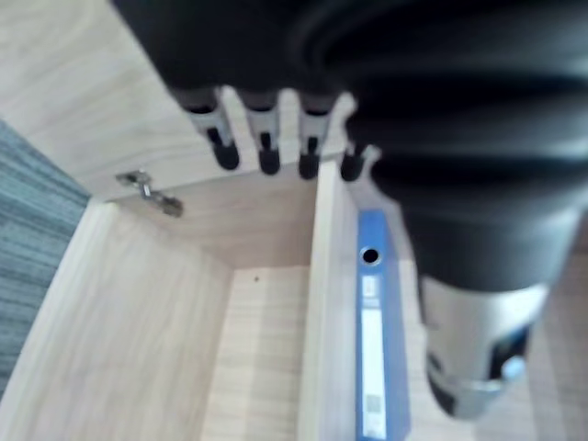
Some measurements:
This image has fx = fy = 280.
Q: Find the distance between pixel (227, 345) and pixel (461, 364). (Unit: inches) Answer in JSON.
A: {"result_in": 26.0}
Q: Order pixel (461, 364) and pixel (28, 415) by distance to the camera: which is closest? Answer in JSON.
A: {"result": "pixel (461, 364)"}
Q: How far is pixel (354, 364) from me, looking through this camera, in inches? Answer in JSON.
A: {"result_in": 13.0}
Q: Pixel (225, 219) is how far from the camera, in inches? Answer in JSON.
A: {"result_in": 19.0}
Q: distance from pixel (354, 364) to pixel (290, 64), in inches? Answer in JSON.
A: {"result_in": 13.5}
